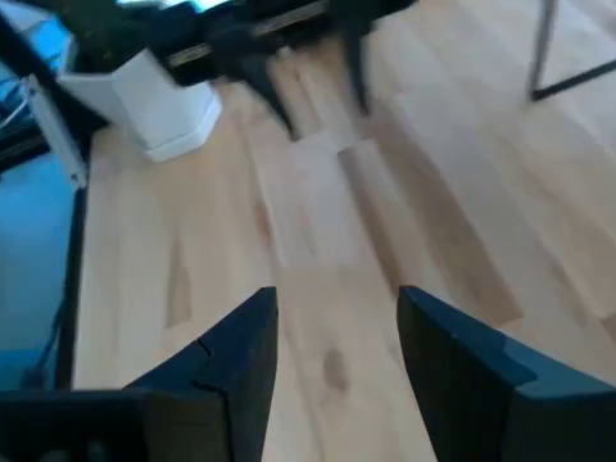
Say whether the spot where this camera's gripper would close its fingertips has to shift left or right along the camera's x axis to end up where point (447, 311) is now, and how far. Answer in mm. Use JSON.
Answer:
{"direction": "right", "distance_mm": 20}

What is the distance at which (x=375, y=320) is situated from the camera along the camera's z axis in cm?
34.3

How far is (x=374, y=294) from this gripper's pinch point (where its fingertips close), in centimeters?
25.3

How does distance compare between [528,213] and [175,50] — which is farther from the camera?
[528,213]

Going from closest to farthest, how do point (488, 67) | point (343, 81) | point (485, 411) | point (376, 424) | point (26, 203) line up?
point (485, 411) → point (376, 424) → point (488, 67) → point (343, 81) → point (26, 203)

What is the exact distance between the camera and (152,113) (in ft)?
1.52

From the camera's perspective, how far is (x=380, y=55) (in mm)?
512

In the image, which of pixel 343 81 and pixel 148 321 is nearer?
pixel 148 321

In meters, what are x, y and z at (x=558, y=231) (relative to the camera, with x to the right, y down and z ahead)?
(0.205, 0.001, 0.338)

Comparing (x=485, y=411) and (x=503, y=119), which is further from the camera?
(x=503, y=119)

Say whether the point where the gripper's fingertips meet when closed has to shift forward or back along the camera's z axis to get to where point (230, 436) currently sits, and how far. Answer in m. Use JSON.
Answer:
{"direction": "back", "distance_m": 0.047}

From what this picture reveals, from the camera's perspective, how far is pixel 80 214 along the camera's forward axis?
1.696 ft

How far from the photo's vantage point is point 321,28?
273mm

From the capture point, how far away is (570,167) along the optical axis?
0.36 meters

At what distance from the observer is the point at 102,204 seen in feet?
1.69

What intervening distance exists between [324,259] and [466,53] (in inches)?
11.69

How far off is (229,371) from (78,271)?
477 mm

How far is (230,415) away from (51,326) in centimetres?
45.5

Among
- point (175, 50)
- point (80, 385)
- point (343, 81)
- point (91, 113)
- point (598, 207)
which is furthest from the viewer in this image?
point (91, 113)

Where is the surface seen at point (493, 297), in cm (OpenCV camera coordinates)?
(14.6, 5.2, 32.6)

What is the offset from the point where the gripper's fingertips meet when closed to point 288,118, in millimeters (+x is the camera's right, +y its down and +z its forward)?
(-24, -97, 181)

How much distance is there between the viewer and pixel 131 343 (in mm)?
399

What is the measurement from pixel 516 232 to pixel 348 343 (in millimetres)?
168

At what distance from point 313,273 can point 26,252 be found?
70.33 inches

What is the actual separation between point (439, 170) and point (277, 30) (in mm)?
210

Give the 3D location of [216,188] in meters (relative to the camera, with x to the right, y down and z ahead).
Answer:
(-0.105, -0.049, 0.476)

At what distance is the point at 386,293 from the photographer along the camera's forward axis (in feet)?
1.16
